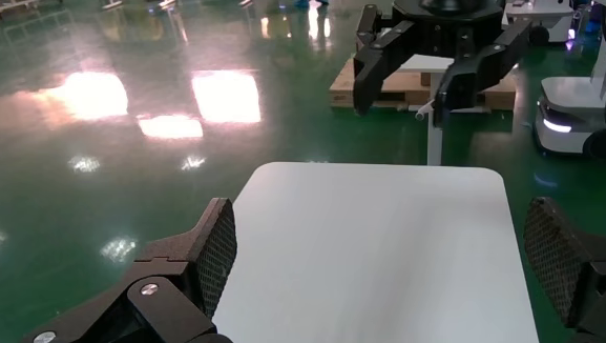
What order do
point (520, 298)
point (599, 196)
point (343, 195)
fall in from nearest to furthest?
1. point (520, 298)
2. point (343, 195)
3. point (599, 196)

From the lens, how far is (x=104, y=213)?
2.14 meters

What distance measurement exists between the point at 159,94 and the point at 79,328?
3.33 metres

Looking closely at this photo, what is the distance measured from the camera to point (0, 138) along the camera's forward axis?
2808 millimetres

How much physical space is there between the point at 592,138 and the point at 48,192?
2528 mm

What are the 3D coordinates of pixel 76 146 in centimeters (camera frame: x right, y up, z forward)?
(-125.9, 13.6, 267.1)

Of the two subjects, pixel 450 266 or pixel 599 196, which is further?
pixel 599 196

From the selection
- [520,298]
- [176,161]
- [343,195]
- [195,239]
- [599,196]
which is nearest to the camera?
[195,239]

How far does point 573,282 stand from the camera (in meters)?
0.11

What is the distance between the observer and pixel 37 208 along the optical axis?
2191 millimetres

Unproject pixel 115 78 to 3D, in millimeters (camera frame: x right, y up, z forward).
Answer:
(-1364, 678, 3491)

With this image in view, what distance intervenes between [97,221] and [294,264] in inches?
62.83

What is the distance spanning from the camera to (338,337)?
64.1cm

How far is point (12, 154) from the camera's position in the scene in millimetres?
2642

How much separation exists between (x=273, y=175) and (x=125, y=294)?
909 mm

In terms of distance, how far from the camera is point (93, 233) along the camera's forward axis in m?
2.02

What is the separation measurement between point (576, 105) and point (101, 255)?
2094 mm

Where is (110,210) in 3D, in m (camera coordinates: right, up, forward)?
(-0.865, -0.181, 2.149)

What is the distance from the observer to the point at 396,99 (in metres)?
2.67

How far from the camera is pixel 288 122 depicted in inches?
110.04

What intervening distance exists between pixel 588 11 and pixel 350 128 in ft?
7.07

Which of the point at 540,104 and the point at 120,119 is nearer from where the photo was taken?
the point at 540,104

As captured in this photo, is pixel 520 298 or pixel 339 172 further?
pixel 339 172
